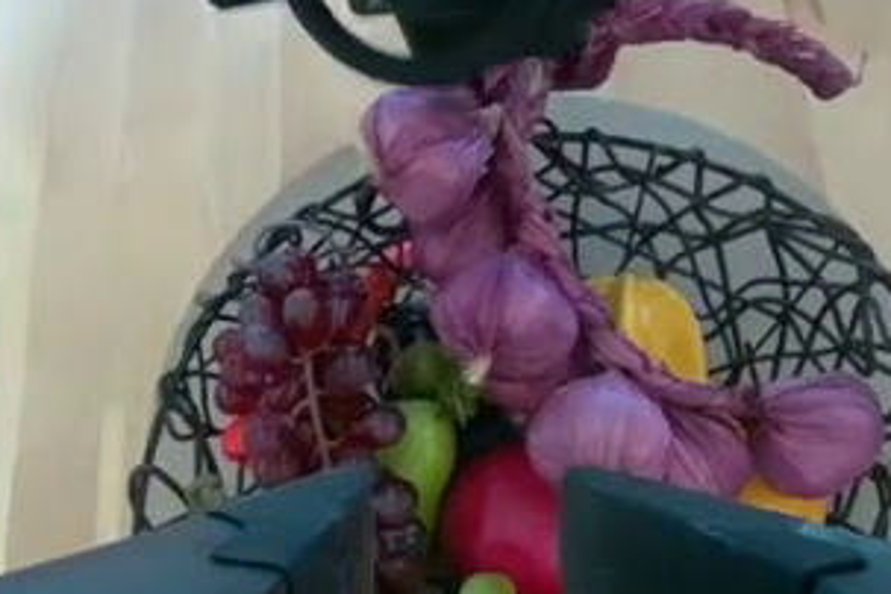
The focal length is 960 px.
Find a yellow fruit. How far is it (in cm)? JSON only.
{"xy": [651, 310], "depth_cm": 40.0}
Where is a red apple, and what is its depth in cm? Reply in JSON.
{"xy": [501, 527], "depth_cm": 37.5}
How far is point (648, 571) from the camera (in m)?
0.086
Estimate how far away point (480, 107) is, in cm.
35.4
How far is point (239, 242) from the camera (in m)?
0.510
